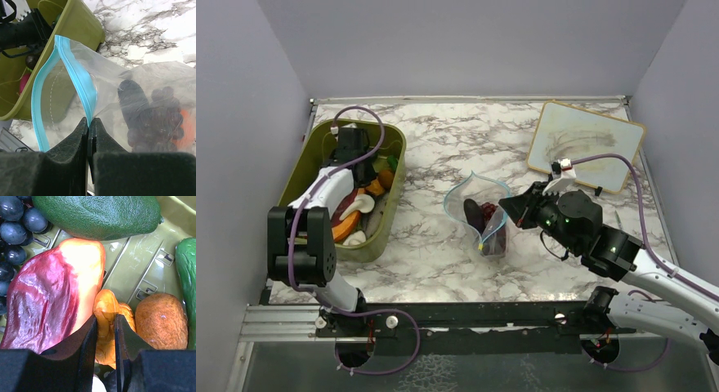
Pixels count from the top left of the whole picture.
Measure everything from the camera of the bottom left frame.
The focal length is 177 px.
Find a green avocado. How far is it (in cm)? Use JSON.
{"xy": [99, 214], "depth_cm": 11.8}
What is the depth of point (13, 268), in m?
0.160
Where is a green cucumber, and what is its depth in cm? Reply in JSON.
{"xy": [195, 292], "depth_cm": 16.0}
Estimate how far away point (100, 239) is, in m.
0.144
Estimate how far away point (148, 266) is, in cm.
18.7
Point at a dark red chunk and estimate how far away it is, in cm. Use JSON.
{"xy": [48, 304], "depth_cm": 15.9}
